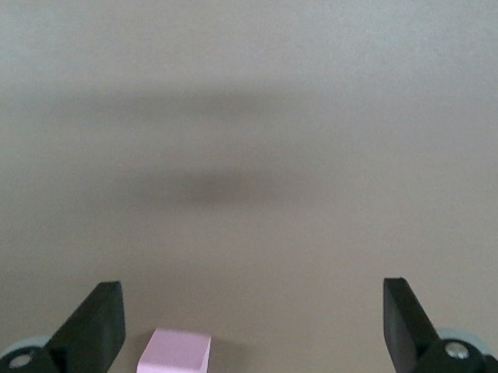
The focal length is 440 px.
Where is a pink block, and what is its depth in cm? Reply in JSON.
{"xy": [173, 363], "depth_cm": 44.5}
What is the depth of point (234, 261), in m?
0.478
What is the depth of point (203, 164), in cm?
46.2
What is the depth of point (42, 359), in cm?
10.3
